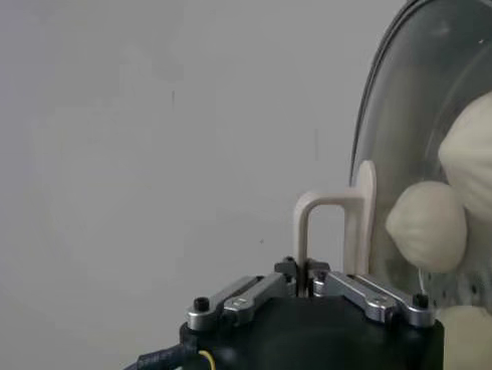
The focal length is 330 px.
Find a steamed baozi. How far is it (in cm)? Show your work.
Position in the image: (426, 226)
Edges: (407, 189), (453, 267)
Size in the image = √((453 - 407)² + (267 - 189)²) = 91 px
Actual size ≈ 7.1 cm
Depth = focal length × actual size / size in the image = 330 × 7.1 / 91 = 25.7 cm
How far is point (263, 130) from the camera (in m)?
0.503
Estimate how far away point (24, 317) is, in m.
0.537
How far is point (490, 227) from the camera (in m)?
0.224
